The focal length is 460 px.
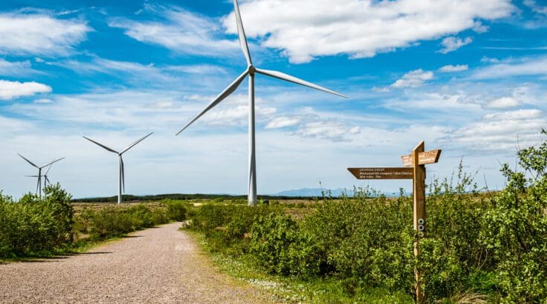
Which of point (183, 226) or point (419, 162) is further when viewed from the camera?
point (183, 226)

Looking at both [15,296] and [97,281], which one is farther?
[97,281]

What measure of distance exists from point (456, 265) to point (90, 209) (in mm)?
39775

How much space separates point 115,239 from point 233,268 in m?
24.2

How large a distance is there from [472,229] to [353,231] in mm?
3840

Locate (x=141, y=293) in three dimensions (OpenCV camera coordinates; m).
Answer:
(-4.15, 4.45, 14.48)

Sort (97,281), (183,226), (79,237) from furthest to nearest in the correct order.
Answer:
1. (183,226)
2. (79,237)
3. (97,281)

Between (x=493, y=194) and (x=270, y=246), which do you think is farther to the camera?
(x=270, y=246)

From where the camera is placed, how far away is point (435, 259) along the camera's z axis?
10.7 m

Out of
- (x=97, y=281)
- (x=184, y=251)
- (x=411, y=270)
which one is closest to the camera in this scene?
(x=411, y=270)

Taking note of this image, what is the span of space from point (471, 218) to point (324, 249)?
202 inches

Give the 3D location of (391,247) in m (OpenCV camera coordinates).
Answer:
(2.91, 2.35, 11.35)

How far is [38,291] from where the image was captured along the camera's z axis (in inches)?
574

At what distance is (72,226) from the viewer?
33.1 meters

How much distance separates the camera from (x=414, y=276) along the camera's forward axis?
11081 mm

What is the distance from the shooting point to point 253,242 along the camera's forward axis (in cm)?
1907

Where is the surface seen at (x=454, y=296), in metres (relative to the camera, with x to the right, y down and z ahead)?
(4.63, 3.69, 11.78)

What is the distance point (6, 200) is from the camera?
2829 cm

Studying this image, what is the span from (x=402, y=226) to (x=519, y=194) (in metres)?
5.42

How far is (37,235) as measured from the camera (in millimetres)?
27204

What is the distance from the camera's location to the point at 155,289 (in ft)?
49.5

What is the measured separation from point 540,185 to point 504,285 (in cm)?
199

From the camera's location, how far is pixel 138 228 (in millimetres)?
56006
